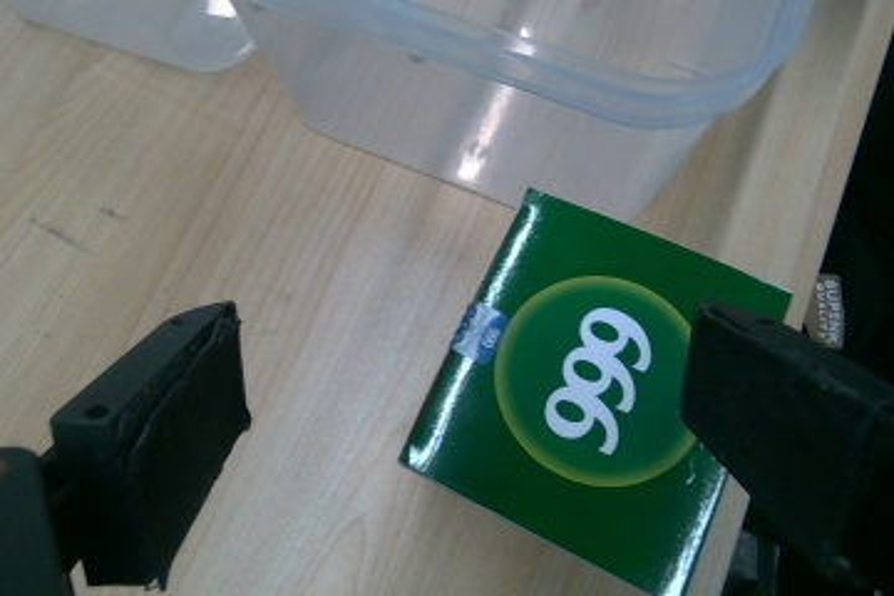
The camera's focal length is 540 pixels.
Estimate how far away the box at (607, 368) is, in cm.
14.5
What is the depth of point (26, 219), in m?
0.264
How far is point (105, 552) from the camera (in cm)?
6.6
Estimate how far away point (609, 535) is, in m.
0.131
